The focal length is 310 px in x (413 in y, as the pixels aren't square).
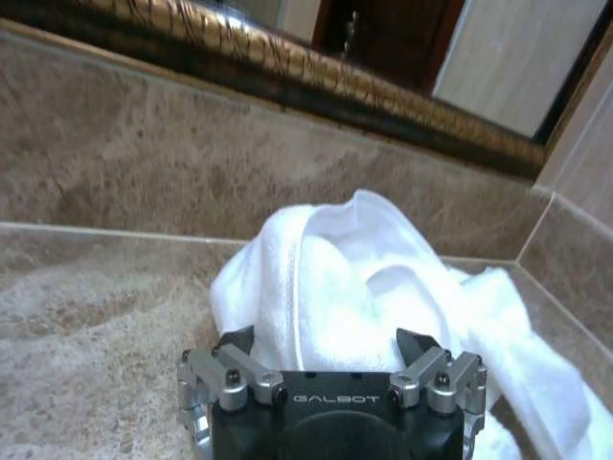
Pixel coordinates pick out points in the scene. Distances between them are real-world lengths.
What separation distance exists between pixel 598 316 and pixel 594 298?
2.1 centimetres

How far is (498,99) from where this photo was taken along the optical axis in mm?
540

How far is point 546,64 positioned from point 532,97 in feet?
0.13

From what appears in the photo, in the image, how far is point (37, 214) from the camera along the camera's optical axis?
0.807 feet

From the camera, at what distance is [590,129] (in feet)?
1.62

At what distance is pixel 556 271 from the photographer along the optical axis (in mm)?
514

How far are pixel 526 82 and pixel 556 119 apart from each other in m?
0.07

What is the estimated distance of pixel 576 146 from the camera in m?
0.50

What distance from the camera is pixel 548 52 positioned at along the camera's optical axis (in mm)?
495

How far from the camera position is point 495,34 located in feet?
1.64

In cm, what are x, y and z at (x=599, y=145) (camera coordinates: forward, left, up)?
(48.7, -45.4, 10.5)

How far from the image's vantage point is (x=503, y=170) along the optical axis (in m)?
0.43

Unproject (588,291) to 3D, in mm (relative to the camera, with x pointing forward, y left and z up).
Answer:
(477, -428, -67)

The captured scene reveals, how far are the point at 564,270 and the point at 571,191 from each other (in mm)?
99

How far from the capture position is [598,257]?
47.3 centimetres

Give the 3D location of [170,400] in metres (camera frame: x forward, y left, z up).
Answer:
(0.193, 0.089, -0.078)
